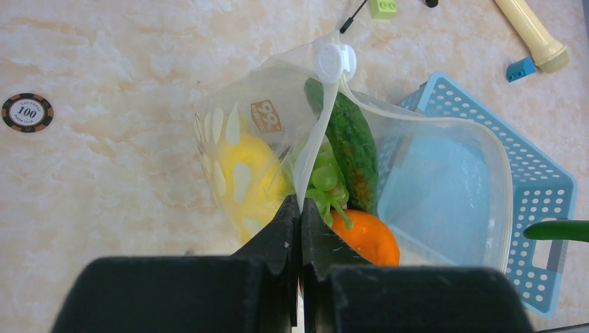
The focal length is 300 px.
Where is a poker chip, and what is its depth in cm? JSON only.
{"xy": [27, 110], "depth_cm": 29.3}
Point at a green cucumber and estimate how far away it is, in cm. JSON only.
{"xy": [349, 133], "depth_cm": 17.8}
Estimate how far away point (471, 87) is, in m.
0.513
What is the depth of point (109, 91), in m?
0.322
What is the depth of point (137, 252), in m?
0.310
